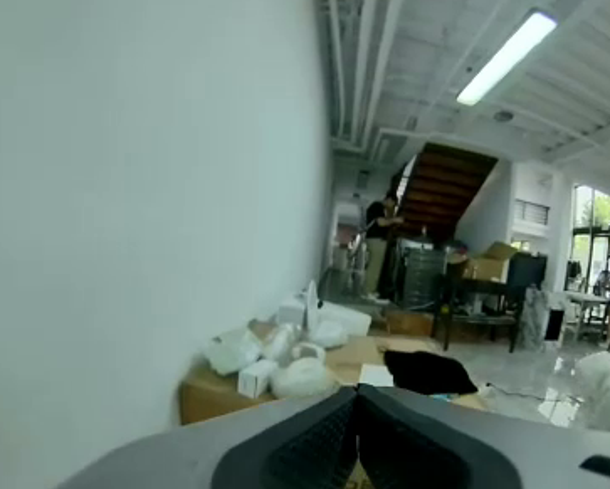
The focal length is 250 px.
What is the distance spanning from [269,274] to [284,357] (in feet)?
2.067

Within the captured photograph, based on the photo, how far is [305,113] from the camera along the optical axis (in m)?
1.647

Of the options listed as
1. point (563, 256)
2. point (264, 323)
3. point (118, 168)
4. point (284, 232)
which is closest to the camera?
point (118, 168)

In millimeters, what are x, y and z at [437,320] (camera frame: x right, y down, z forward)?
(1701, 981, 2919)

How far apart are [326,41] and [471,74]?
55.20 inches

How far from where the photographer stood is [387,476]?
72mm

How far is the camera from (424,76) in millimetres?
2186

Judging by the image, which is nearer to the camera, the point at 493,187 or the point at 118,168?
the point at 118,168

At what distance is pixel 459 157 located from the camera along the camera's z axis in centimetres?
344.6

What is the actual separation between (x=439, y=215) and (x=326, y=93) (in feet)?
10.815

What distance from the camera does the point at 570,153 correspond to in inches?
89.45

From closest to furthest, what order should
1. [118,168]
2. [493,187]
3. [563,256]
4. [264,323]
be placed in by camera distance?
[118,168] < [264,323] < [563,256] < [493,187]

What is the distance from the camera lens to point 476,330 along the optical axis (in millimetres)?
2852

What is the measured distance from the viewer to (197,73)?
524mm

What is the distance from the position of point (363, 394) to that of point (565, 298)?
428.1 cm

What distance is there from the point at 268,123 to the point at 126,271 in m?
0.845

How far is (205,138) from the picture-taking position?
62.7 centimetres

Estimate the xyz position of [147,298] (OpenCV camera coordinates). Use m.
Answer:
(-0.324, 0.104, 0.483)

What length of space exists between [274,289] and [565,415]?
93.51 inches

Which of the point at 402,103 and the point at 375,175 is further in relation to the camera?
the point at 375,175

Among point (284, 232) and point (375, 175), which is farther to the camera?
point (375, 175)

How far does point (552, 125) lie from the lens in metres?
1.995

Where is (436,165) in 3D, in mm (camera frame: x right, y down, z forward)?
(2059, -1304, 3664)
